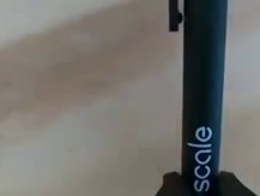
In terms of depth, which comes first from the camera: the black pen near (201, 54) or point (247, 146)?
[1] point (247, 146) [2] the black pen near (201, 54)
2
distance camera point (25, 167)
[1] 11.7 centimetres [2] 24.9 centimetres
1
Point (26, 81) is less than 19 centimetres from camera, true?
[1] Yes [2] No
1
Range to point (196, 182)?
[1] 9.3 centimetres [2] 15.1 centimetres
1
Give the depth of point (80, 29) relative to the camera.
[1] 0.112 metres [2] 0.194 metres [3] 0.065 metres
1
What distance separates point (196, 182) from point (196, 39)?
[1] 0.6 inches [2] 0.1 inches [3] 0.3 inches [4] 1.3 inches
4
